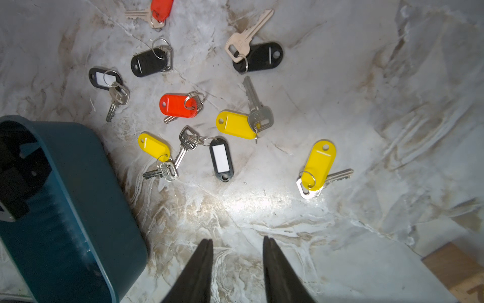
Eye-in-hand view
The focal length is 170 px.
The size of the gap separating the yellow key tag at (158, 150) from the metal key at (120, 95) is 0.039 metres.
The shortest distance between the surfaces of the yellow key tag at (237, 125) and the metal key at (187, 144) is 0.027 metres.
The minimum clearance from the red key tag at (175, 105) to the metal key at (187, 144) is 0.010 metres.
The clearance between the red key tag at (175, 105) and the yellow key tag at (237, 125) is 0.023 metres.
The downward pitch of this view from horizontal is 72 degrees.
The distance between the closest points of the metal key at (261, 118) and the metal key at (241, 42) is 0.014 metres.
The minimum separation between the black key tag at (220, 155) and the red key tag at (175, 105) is 0.033 metres.
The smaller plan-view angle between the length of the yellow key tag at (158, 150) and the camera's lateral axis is 24 degrees.
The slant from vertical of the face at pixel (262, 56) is 86 degrees.
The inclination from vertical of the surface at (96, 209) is 12 degrees.
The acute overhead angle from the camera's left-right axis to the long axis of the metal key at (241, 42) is 39 degrees.
